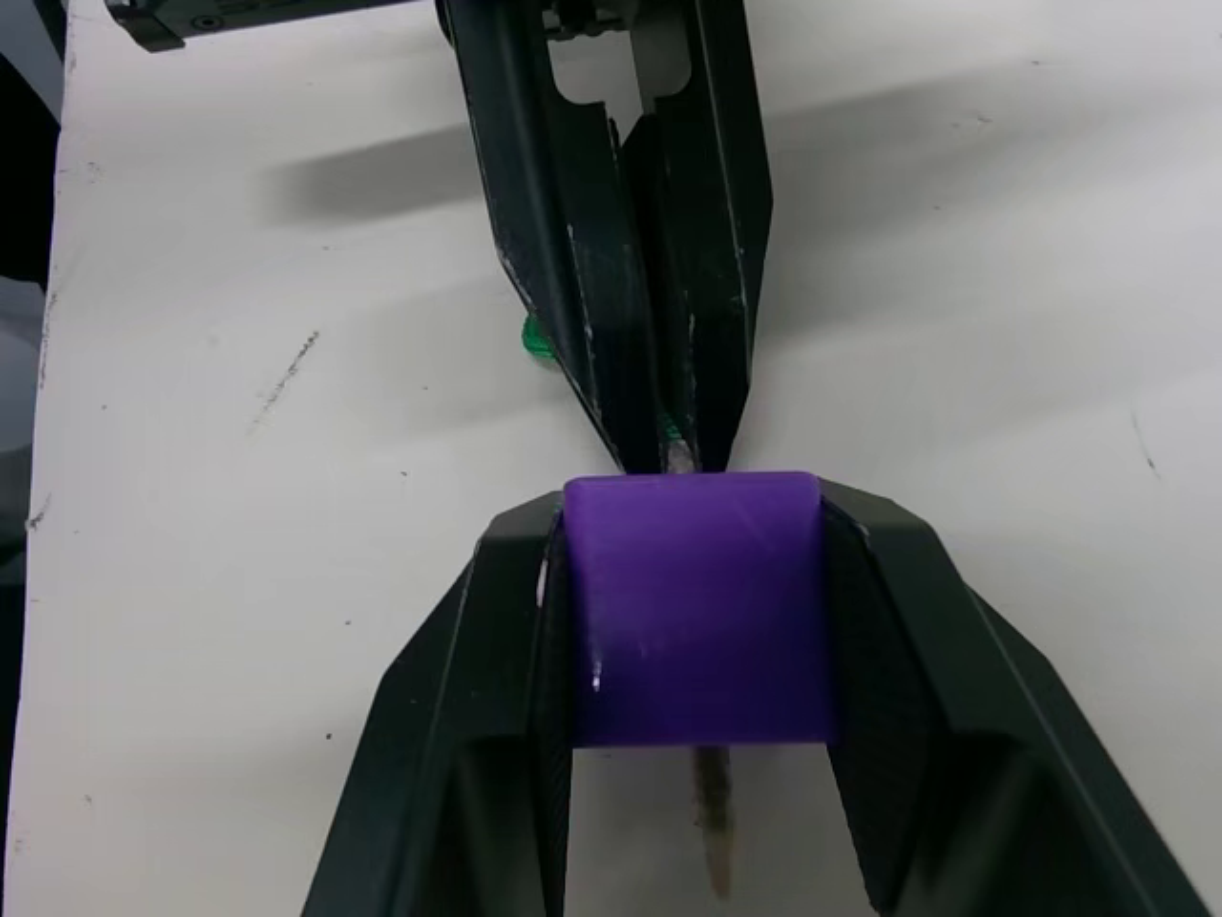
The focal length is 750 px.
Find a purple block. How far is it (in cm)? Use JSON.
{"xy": [697, 572], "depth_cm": 7.9}
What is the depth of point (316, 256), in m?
0.133
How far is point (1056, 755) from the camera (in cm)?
5.7
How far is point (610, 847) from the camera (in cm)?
8.7
